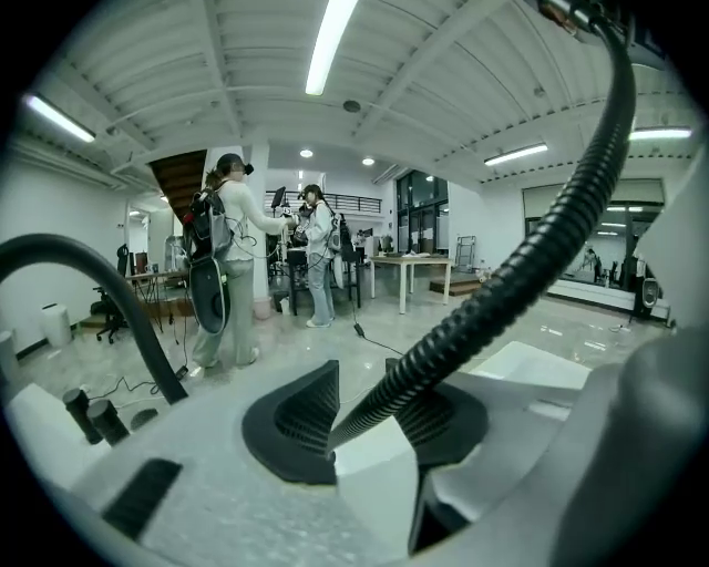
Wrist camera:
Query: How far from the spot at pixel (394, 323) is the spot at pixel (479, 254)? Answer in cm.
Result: They're about 405.4 centimeters apart.
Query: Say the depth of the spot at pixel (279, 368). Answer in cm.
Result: Maybe 113.1 centimeters.
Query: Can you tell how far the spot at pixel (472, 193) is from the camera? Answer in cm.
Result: It's roughly 414.0 centimeters from the lens.
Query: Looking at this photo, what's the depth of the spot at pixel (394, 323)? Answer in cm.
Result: Its depth is about 194.2 centimeters.
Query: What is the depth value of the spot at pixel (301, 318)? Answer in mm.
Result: Around 2071 millimeters.
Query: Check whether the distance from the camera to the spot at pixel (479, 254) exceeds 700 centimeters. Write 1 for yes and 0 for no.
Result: 0
